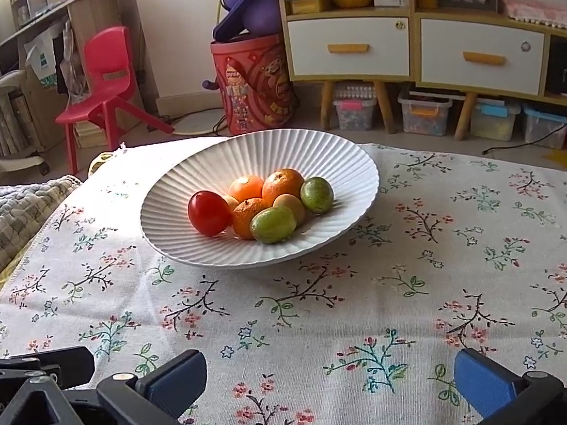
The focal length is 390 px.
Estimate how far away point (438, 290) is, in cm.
27.0
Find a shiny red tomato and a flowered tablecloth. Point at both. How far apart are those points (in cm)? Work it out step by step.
Shiny red tomato: at (208, 213), depth ≈ 29.6 cm
Flowered tablecloth: at (436, 284), depth ≈ 27.5 cm
Gap across the image ≈ 18.4 cm
Depth gap = 29.6 - 27.5 = 2.1 cm
Distance = √(gap across the image² + depth gap²) = √(18.4² + 2.1²) = 18.5 cm
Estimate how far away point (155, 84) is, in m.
1.52
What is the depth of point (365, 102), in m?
1.15
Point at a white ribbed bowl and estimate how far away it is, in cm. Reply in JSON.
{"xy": [353, 159], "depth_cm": 34.7}
